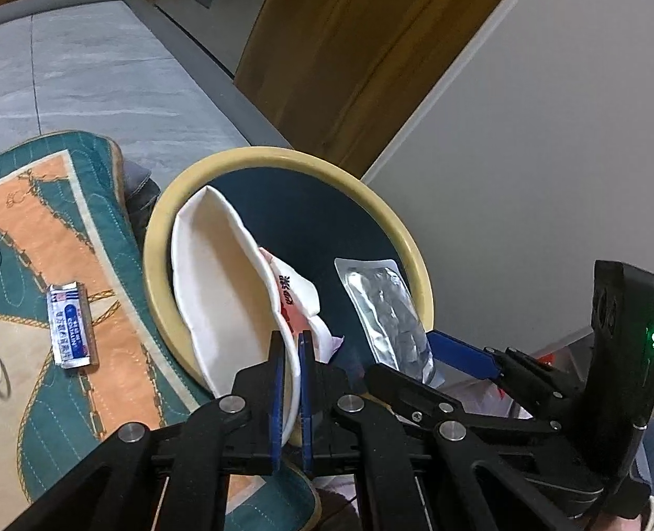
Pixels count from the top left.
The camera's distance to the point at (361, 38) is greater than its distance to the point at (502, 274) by 0.090m.
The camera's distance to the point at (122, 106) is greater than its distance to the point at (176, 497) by 0.528m.
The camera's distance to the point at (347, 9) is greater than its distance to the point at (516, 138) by 0.138m.
